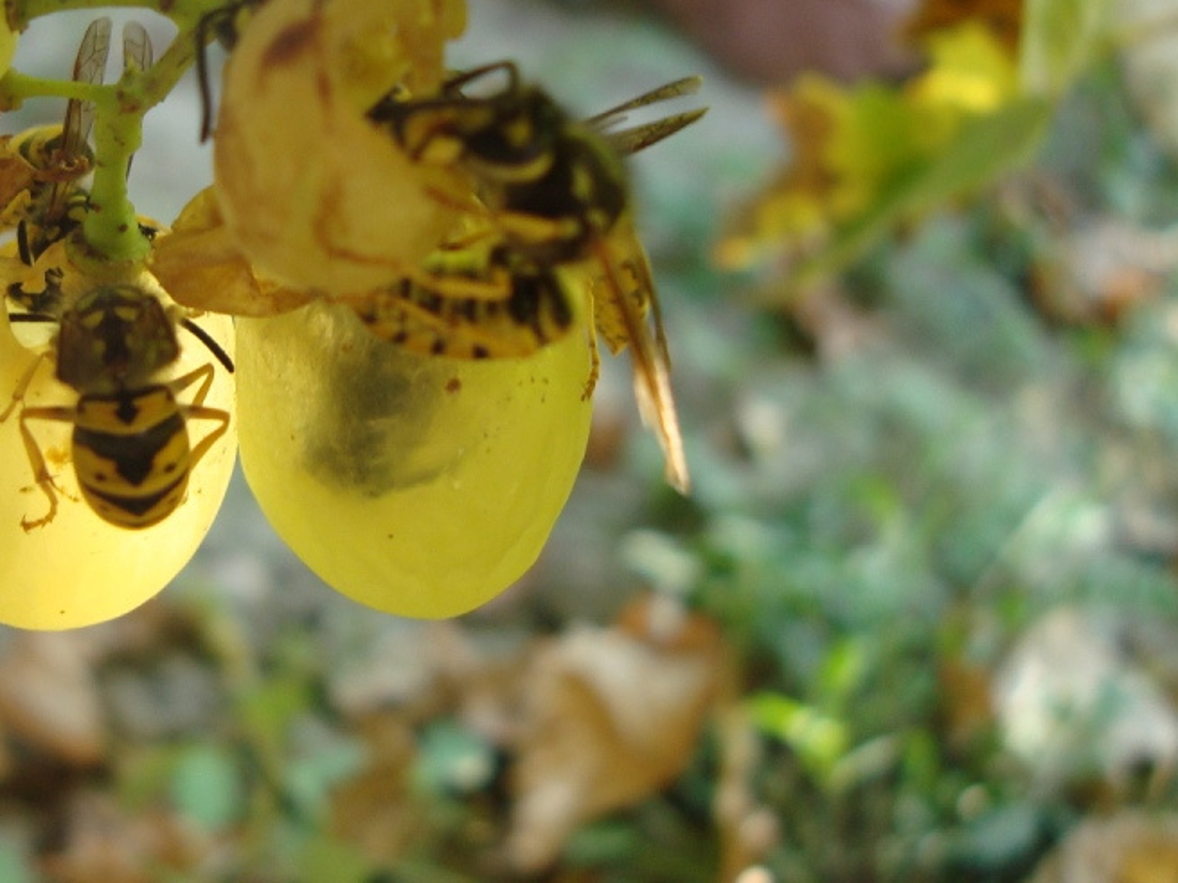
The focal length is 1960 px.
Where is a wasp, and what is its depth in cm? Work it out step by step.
Position in the image: (558, 202)
Edge pixels: (466, 72), (687, 482)
Size in pixels = sqrt((687 - 466)^2 + (482 - 72)^2) = 466 px
Actual size: about 1.7 cm
Depth = focal length * actual size / size in pixels = 1960 * 1.7 / 466 = 7.2 cm
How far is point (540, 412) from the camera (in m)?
0.078
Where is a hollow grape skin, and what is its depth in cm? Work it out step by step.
Position in the image: (409, 457)
Edge pixels: (240, 407), (563, 499)
Size in pixels = sqrt((563 - 240)^2 + (499 - 407)^2) = 336 px
Actual size: about 1.3 cm
Depth = focal length * actual size / size in pixels = 1960 * 1.3 / 336 = 7.6 cm
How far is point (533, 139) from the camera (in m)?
0.070
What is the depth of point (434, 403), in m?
0.077
